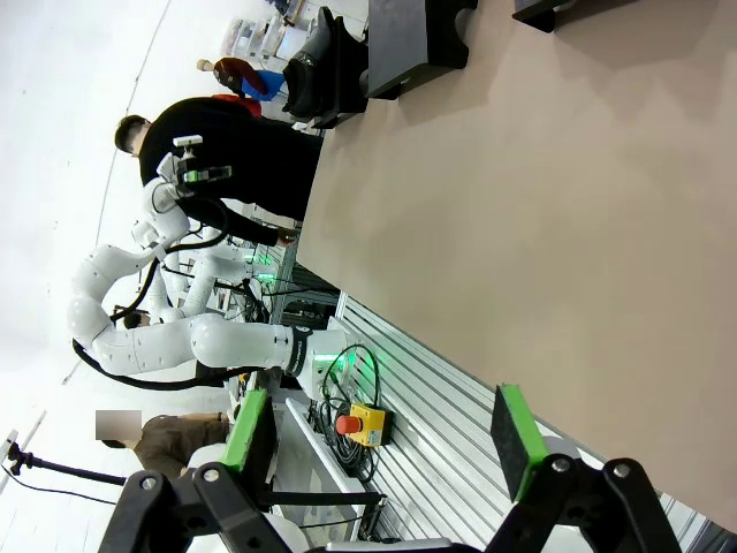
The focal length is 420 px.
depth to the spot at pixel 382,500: 73.7cm
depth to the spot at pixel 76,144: 440.5cm
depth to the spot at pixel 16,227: 413.0cm
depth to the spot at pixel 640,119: 27.1cm
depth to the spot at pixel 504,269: 40.8cm
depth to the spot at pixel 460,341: 45.3cm
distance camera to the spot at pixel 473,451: 58.0cm
